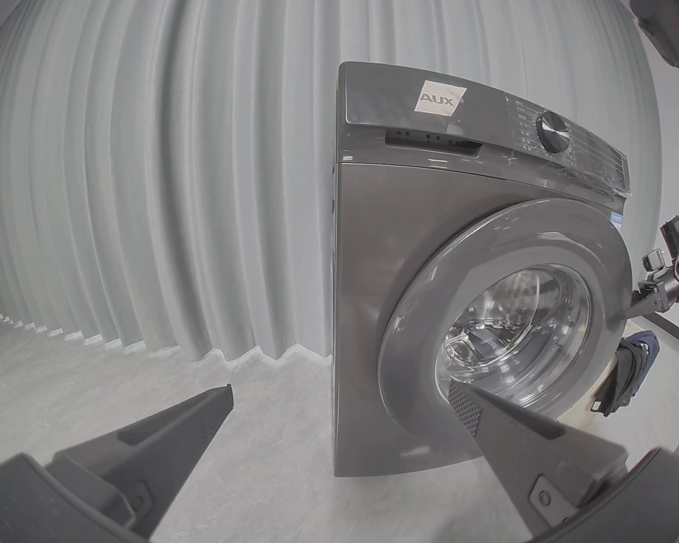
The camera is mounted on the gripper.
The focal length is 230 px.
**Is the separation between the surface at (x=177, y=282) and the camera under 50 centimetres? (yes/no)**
no

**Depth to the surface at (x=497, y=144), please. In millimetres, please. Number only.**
222

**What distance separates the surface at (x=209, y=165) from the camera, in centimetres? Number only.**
68.0

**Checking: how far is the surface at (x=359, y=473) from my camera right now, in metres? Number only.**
0.463

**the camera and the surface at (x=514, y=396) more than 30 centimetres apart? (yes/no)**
yes

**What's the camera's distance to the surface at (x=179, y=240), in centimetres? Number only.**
74.9

